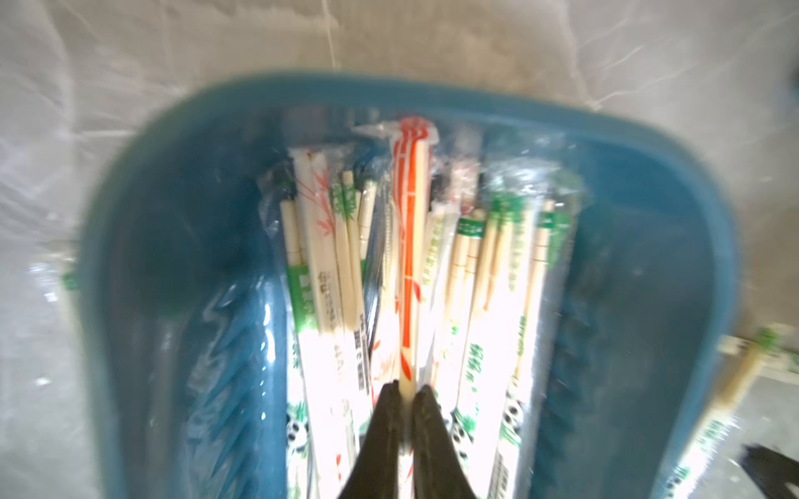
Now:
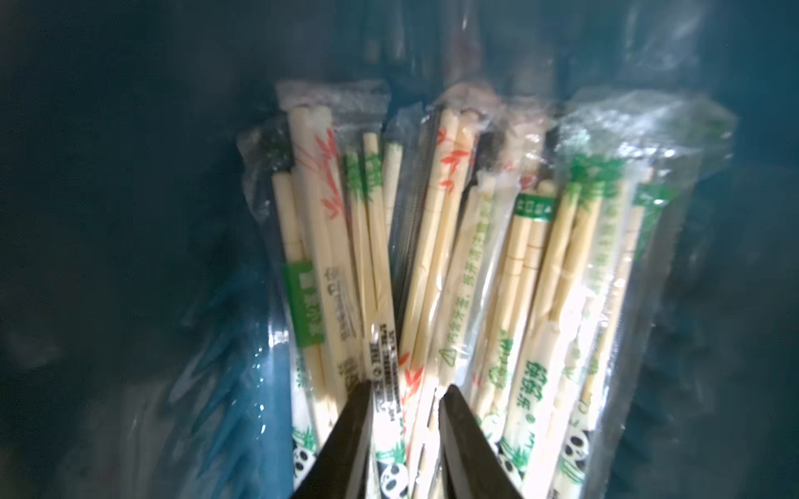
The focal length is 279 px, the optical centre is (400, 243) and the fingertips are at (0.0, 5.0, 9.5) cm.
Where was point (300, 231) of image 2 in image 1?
[300, 243]
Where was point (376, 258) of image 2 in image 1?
[355, 263]
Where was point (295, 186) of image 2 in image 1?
[296, 210]
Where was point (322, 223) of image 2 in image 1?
[318, 239]
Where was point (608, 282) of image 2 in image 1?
[521, 283]
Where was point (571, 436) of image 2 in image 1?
[509, 406]
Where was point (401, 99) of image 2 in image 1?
[375, 150]
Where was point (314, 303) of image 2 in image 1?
[309, 298]
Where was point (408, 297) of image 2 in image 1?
[380, 294]
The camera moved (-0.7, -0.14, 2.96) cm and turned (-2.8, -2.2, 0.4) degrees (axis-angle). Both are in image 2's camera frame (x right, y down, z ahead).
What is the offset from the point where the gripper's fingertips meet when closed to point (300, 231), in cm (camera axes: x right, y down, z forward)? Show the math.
Same point in image 1: (300, 243)
Lens distortion: small, but non-square pixels can throw off triangulation
Depth by eye ~ 7.8 cm
Right of the camera = (x - centre x) * depth / focal length = (300 - 400) * 7.8 / 279 = -2.8 cm
Down from the camera = (y - centre y) * depth / focal length = (231 - 243) * 7.8 / 279 = -0.3 cm
Offset = (right, down, depth) - fingertips = (-2.8, -0.3, 7.8) - (0.0, 5.0, 9.5) = (-2.8, -5.3, -1.7) cm
Would the fingertips close on that exact spot? no
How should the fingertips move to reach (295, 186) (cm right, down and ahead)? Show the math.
Same point in image 1: (296, 210)
Lens distortion: small, but non-square pixels can throw off triangulation
Depth by eye ~ 7.7 cm
Right of the camera = (x - centre x) * depth / focal length = (295 - 400) * 7.7 / 279 = -2.9 cm
Down from the camera = (y - centre y) * depth / focal length = (186 - 243) * 7.7 / 279 = -1.6 cm
Offset = (right, down, depth) - fingertips = (-2.9, -1.6, 7.7) - (0.0, 5.0, 9.5) = (-2.9, -6.6, -1.8) cm
Would the fingertips close on that exact spot? no
